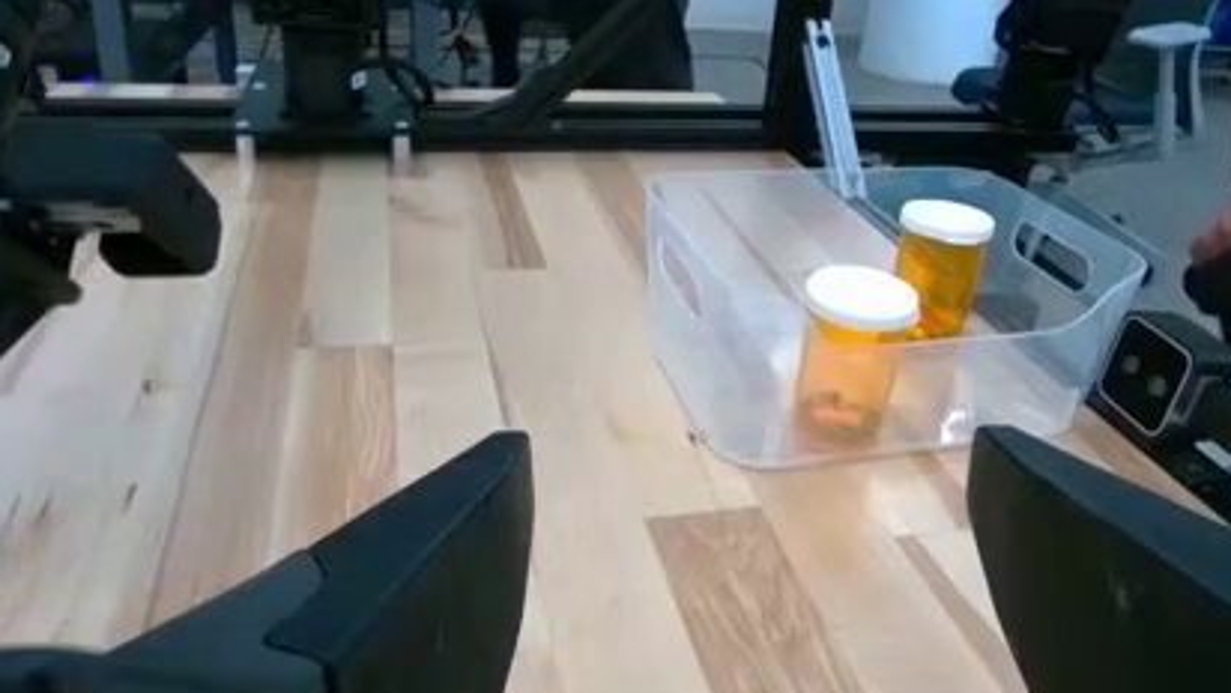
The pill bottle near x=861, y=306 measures 37 mm across.
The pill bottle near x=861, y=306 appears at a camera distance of 385 mm.
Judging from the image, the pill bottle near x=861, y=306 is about 75 mm long.
